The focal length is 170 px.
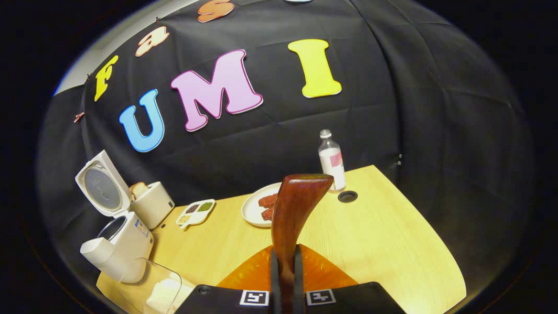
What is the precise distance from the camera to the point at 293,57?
0.534 metres

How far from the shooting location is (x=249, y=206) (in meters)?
0.492

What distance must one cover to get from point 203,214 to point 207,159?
268 millimetres

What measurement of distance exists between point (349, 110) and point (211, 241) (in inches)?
27.50

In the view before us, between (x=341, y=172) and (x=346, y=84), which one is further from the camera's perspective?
(x=346, y=84)

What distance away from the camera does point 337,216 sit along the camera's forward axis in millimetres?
345

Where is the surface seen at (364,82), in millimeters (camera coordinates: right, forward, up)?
(342, 557, 354)

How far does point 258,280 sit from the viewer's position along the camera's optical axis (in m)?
0.074

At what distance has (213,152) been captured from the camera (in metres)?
0.664

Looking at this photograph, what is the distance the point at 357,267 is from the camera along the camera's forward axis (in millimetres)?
199

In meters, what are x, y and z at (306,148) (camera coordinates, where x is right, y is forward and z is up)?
(0.107, 0.650, 0.040)

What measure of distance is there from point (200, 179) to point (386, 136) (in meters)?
0.866

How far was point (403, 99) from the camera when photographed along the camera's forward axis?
0.542m

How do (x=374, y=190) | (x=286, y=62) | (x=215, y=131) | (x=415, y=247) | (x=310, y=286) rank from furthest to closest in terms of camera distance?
(x=215, y=131)
(x=286, y=62)
(x=374, y=190)
(x=415, y=247)
(x=310, y=286)

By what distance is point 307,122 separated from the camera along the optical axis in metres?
0.618

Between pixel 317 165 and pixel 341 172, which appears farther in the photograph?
pixel 317 165

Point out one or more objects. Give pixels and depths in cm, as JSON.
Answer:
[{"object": "wooden spoon", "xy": [294, 209], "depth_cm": 9.5}, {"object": "pale wooden worktop", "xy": [394, 241], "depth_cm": 21.5}]

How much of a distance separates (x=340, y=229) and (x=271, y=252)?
0.252m
